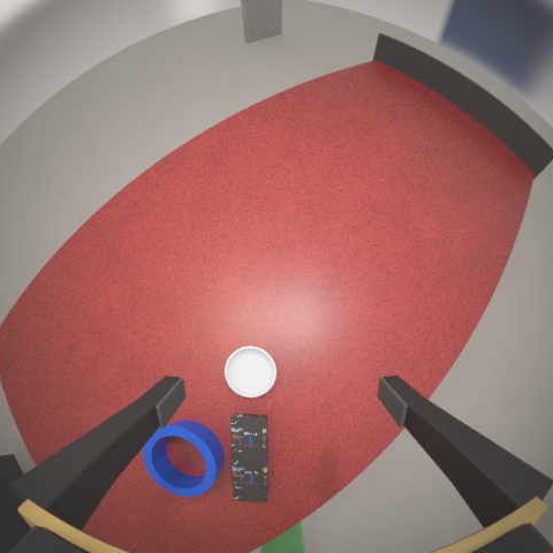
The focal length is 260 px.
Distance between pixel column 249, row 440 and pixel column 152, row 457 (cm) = 13.4
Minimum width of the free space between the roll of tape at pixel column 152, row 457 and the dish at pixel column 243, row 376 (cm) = 7.0
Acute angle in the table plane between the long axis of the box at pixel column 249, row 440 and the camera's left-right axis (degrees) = 90
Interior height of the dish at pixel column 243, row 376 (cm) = 1.0
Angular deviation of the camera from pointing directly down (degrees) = 20
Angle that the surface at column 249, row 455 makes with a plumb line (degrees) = 90
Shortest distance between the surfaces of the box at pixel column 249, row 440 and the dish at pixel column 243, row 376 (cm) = 2.5
